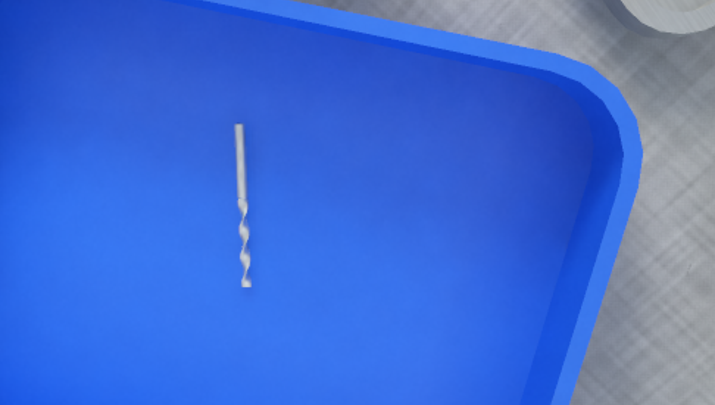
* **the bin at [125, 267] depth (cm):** 30.9
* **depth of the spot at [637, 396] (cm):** 29.5
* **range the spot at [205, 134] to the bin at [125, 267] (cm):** 6.4
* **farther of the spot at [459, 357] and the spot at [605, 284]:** spot at [459, 357]
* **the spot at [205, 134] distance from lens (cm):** 29.8
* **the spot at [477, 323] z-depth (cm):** 29.5
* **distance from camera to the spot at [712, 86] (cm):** 28.0
